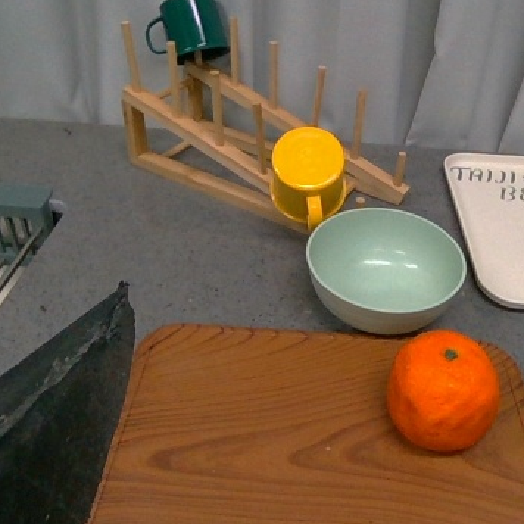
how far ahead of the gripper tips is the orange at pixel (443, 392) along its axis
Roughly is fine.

about 7 inches

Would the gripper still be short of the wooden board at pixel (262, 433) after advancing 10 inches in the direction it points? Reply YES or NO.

NO

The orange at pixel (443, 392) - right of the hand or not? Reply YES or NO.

YES

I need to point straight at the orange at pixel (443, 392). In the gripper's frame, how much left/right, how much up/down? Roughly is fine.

3 inches to the right and 9 inches down

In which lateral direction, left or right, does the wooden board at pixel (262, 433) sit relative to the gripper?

left

